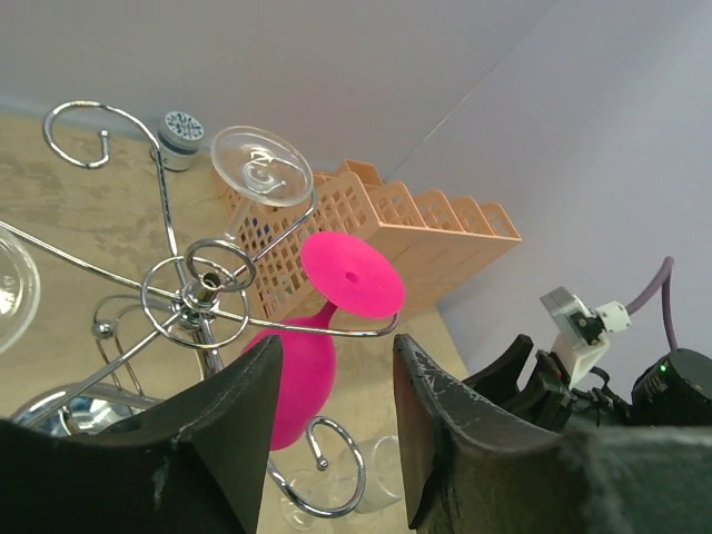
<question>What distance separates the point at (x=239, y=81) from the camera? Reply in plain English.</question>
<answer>Its depth is about 70.1 cm.</answer>
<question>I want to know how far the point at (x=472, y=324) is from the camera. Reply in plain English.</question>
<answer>I'd estimate 94.6 cm.</answer>
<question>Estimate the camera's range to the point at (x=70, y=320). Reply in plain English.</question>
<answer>Maybe 47.9 cm.</answer>
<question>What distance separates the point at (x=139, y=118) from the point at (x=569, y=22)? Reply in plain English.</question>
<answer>About 76.9 cm apart.</answer>
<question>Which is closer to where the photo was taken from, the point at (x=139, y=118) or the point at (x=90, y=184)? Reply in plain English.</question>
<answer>The nearer one is the point at (x=90, y=184).</answer>
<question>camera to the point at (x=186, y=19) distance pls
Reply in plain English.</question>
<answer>Somewhere near 58.5 cm.</answer>
